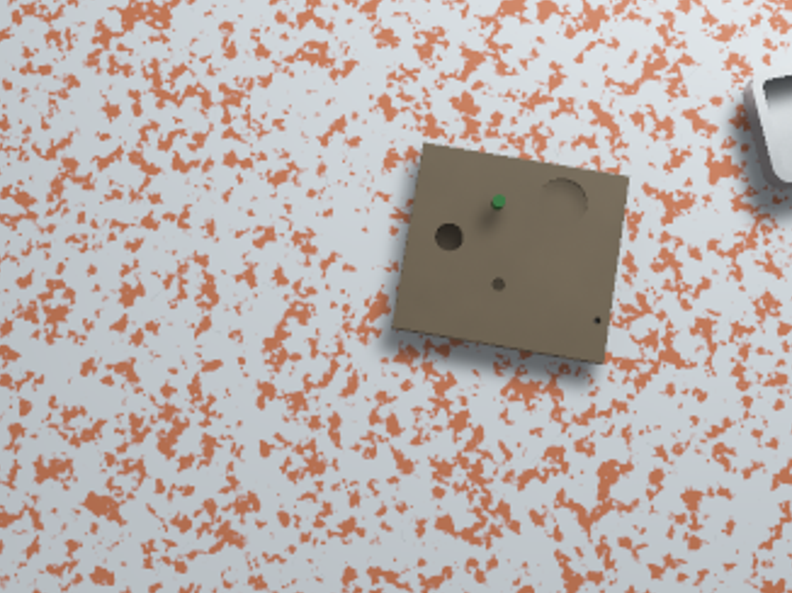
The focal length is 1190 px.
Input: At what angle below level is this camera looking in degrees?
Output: 84
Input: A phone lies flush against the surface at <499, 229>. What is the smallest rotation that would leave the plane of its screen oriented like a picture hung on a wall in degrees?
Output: 90
